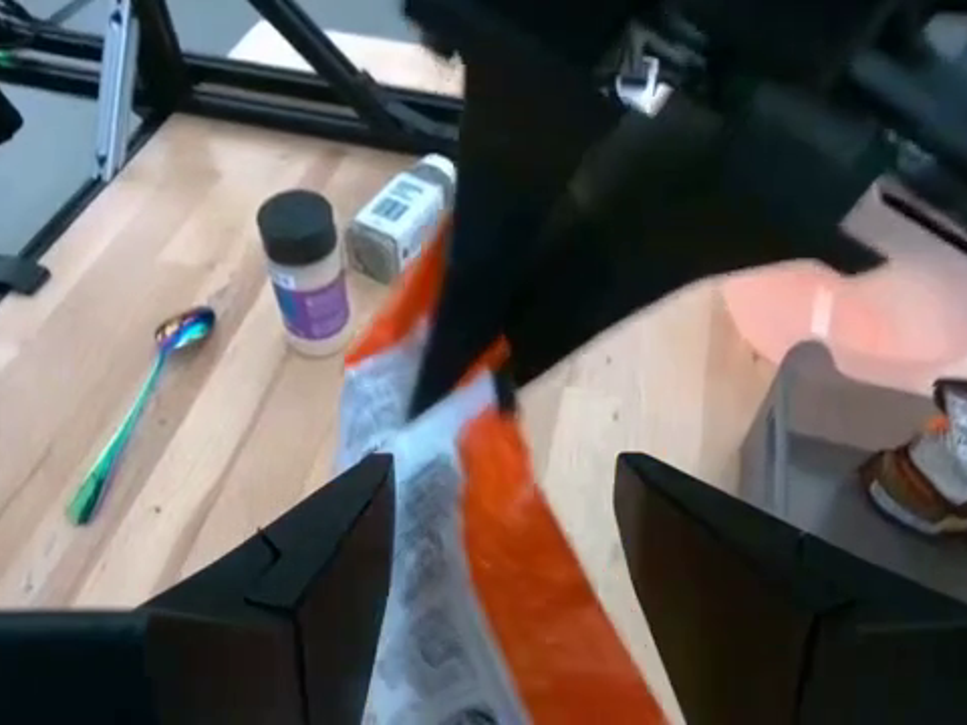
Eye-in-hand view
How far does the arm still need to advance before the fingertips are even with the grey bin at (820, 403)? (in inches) about 10.1 inches
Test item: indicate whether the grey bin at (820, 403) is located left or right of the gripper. right
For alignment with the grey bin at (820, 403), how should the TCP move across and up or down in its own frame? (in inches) right: 8.5 inches and down: 3.9 inches
